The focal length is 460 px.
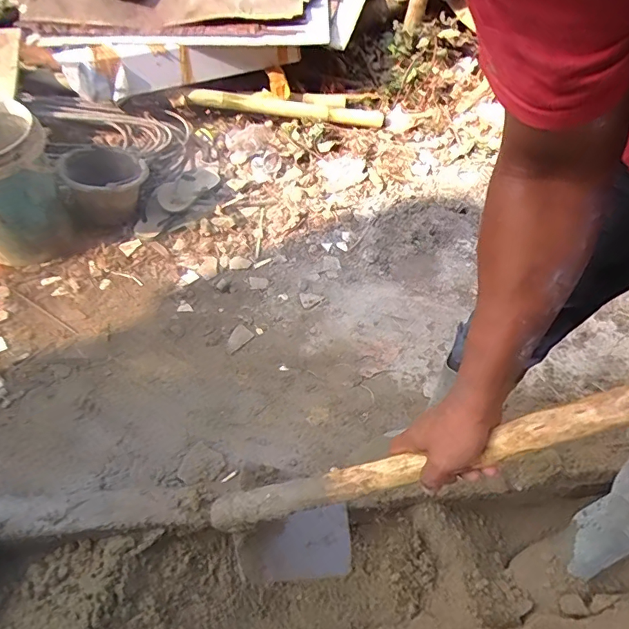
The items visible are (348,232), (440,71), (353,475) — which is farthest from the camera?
(440,71)

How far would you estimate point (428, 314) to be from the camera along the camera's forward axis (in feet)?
4.359

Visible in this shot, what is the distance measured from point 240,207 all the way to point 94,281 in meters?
0.522

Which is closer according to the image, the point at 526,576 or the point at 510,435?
the point at 510,435

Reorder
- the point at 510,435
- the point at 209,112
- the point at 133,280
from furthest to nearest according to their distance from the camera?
the point at 209,112, the point at 133,280, the point at 510,435

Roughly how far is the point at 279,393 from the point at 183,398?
0.232 metres

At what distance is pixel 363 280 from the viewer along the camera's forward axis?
1405mm

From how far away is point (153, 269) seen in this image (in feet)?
4.454

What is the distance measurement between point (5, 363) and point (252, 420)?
25.32 inches

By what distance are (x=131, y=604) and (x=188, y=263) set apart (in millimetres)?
889

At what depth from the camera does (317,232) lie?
151.0cm

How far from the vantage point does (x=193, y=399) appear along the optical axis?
112.6 centimetres

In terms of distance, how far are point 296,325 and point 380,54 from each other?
1.470m

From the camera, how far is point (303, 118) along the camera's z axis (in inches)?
73.16

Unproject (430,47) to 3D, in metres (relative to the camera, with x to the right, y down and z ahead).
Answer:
(0.504, -1.157, 2.002)

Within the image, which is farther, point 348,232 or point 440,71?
point 440,71

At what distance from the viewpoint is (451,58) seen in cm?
204.4

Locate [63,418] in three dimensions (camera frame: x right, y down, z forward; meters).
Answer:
(-0.584, 0.242, 1.075)

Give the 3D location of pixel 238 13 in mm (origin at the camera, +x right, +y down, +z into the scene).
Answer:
(-307, -1209, 1860)

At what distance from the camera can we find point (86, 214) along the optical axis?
53.04 inches

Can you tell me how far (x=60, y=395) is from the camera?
1.108 m

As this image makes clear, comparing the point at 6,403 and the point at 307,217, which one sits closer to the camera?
the point at 6,403

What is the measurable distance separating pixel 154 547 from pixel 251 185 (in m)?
1.195
